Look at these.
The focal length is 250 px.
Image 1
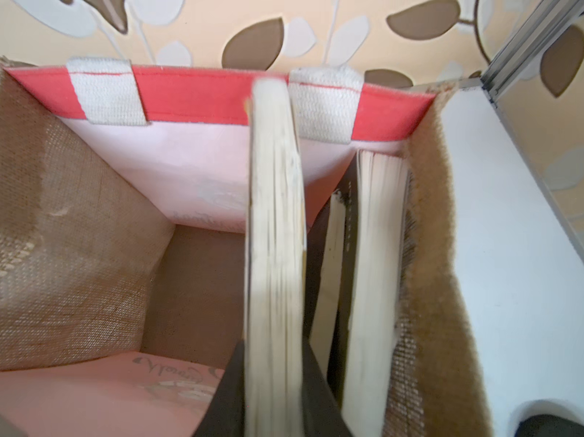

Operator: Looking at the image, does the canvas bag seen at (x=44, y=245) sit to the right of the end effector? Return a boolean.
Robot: false
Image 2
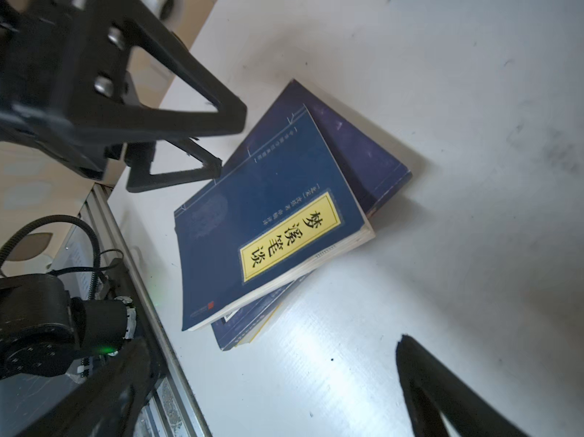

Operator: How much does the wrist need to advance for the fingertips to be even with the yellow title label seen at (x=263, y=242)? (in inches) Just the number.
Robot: 4.3
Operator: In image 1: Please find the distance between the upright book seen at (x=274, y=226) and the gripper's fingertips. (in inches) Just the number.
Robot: 2.0
